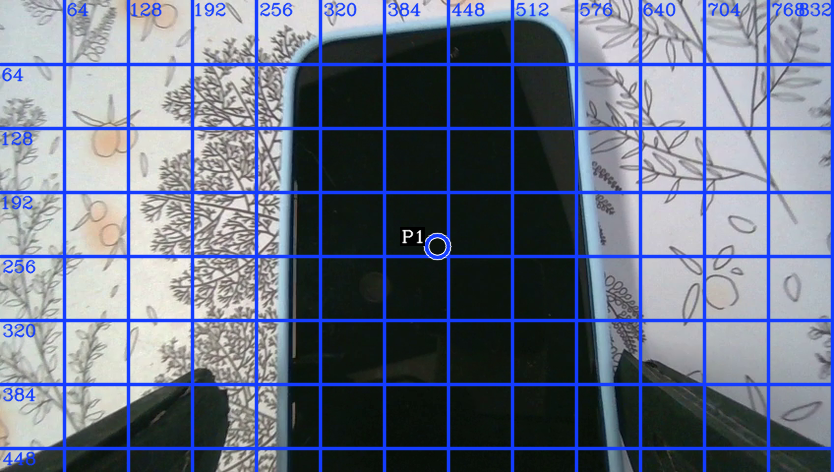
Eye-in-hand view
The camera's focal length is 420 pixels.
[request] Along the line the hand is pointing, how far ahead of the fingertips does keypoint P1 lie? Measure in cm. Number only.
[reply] 2.0
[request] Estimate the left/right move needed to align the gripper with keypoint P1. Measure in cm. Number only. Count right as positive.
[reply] 0.2
